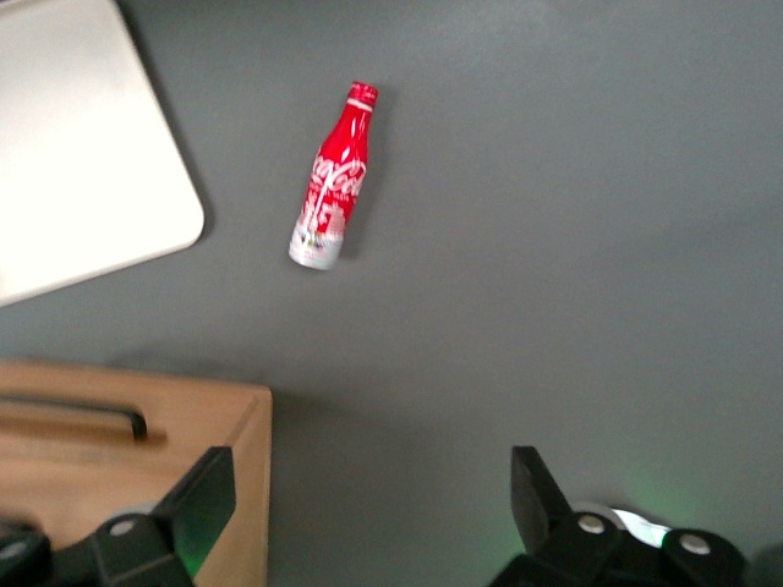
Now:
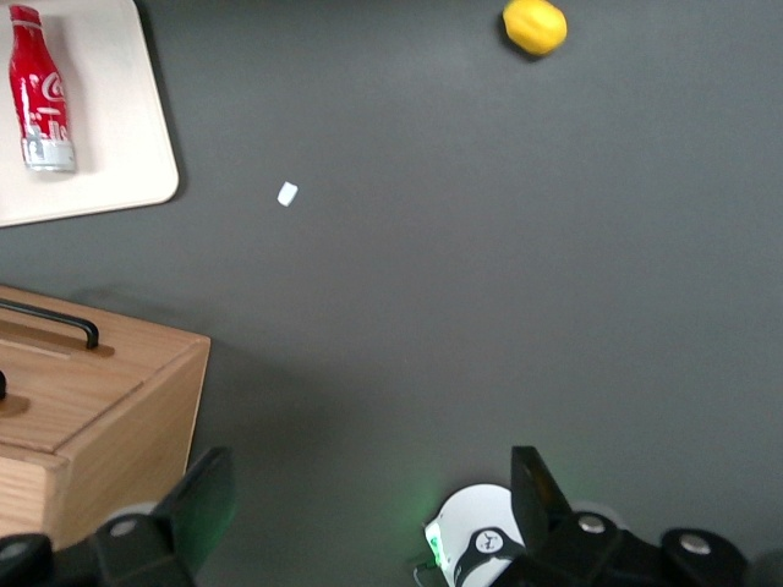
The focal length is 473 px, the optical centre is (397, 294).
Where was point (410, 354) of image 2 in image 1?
[503, 376]
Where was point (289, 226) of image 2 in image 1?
[341, 249]
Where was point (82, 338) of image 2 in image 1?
[127, 429]
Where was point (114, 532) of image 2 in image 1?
on the gripper
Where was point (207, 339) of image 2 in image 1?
[266, 390]
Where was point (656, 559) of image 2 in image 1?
on the gripper
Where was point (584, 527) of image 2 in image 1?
on the gripper
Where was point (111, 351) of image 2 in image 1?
[164, 438]
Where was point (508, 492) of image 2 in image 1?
[632, 514]
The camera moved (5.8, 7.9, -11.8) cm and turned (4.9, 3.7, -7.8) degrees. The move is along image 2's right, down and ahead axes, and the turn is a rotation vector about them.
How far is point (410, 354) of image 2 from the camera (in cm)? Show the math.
Match in image 1: (503, 376)
Lens distortion: small
Corrected for the turn = (503, 376) rotated by (-4.9, -3.7, 7.8) degrees = (458, 429)
Disparity in y = 429 - 354 = 75 px
Pixels from centre = 429 - 294 = 135 px
Depth = (focal length * move down - pixels from centre * move ahead) / disparity = (473 * 7.9 - 135 * (-11.8)) / 75 = (3736.7 - (-1593)) / 75 = 5329.7 / 75 = 71.1 cm
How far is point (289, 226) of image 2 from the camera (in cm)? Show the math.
Match in image 1: (341, 249)
Lens distortion: small
Corrected for the turn = (341, 249) rotated by (-4.9, -3.7, 7.8) degrees = (314, 280)
Disparity in y = 280 - 226 = 54 px
Pixels from centre = 280 - 294 = -14 px
Depth = (focal length * move down - pixels from centre * move ahead) / disparity = (473 * 7.9 - (-14) * (-11.8)) / 54 = (3736.7 - 165.2) / 54 = 3571.5 / 54 = 66.1 cm
